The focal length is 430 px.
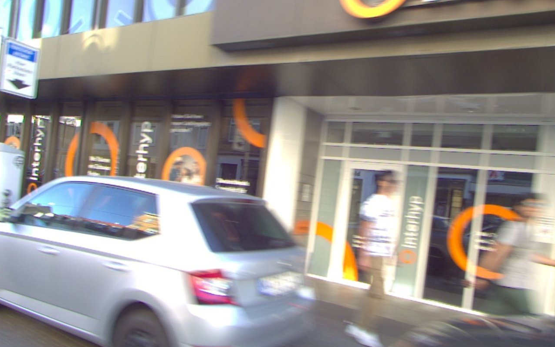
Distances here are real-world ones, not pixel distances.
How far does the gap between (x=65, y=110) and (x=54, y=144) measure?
35.1 inches

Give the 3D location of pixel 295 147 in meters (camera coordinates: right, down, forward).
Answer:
(0.31, -0.43, 7.44)

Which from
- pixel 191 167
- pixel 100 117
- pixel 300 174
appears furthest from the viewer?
pixel 100 117

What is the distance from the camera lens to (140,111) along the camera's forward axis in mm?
9527

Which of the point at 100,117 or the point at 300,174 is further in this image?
the point at 100,117

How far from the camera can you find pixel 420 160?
7262 mm

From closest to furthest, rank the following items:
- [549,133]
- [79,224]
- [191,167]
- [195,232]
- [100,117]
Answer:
[195,232] → [79,224] → [549,133] → [191,167] → [100,117]

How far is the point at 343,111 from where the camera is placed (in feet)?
26.2

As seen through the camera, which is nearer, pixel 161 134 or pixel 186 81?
pixel 186 81

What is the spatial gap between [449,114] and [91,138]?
25.0 ft

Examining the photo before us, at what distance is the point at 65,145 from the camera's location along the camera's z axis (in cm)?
1095

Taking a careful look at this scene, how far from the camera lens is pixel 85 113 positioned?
394 inches

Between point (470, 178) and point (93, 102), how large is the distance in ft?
38.9

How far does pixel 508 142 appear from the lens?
7.66m

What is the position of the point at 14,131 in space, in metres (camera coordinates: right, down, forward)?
(-8.12, -1.24, 13.49)

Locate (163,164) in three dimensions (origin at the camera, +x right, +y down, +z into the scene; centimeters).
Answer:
(-223, -17, 847)

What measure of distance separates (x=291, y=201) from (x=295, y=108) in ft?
4.98

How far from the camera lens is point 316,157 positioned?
8.24 metres

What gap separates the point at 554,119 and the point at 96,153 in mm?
9084

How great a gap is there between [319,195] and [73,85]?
514 cm

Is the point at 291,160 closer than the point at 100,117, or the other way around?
the point at 291,160

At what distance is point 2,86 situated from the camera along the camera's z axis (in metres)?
6.27

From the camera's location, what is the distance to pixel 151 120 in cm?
978
